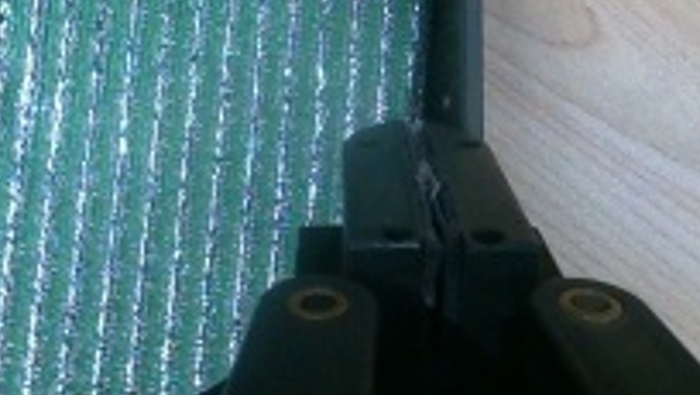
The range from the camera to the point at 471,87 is 0.122 metres.
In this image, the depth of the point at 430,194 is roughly 0.094 metres.
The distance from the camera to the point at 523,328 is 0.076 metres.
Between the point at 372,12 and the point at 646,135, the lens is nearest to the point at 372,12.
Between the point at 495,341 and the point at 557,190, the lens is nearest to the point at 495,341.
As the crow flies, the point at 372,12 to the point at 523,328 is 0.089 metres.
